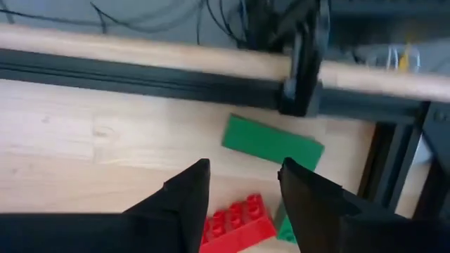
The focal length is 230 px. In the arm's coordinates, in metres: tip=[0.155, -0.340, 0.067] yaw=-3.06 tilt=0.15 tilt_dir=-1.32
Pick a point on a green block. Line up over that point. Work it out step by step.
Green block: at (263, 141)
Going straight down, the gripper lands at: (242, 136)
Error right in the image ~ 0.015 m
Error up in the image ~ -0.003 m
Image right, in the arm's axes = (cos(yaw), sin(yaw)) = (cos(-3.06), sin(-3.06)) = (-0.997, -0.082)
Image up, in the arm's axes = (-sin(yaw), cos(yaw)) = (0.082, -0.997)
Move = error right * image right + error up * image up = 0.015 * (-0.997, -0.082) + (-0.003) * (0.082, -0.997) = (-0.015, 0.002) m
New position = tip + move = (0.155, -0.340) + (-0.015, 0.002) = (0.140, -0.338) m
Length of the move = sqrt((-0.015)**2 + 0.002**2) = 0.015 m
Lined up to begin with (within 0.02 m)? 0.015 < 0.02, so yes
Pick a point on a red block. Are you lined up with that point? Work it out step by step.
Red block: at (240, 227)
Going straight down, the gripper lands at: (242, 136)
Error right in the image ~ -0.001 m
Error up in the image ~ -0.064 m
Image right, in the arm's axes = (cos(yaw), sin(yaw)) = (cos(-3.06), sin(-3.06)) = (-0.997, -0.082)
Image up, in the arm's axes = (-sin(yaw), cos(yaw)) = (0.082, -0.997)
Move = error right * image right + error up * image up = -0.001 * (-0.997, -0.082) + (-0.064) * (0.082, -0.997) = (-0.004, 0.064) m
New position = tip + move = (0.155, -0.340) + (-0.004, 0.064) = (0.151, -0.276) m
Length of the move = sqrt((-0.004)**2 + 0.064**2) = 0.064 m
Lined up (within 0.02 m)? 0.064 >= 0.02, so no
